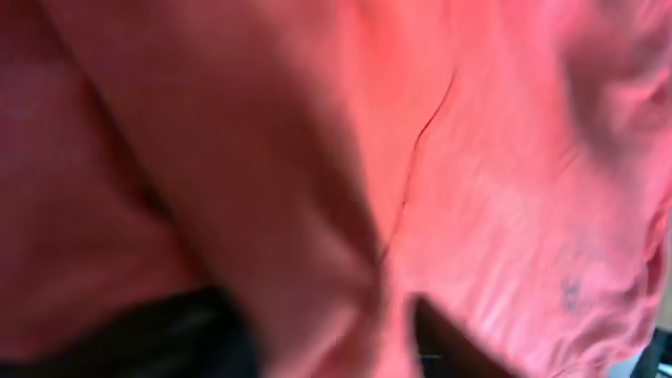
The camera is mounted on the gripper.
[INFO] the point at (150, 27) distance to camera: 7.5 cm
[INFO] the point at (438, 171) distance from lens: 15.4 cm
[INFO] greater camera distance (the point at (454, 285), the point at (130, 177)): the point at (454, 285)
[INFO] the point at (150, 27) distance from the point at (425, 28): 10.1 cm
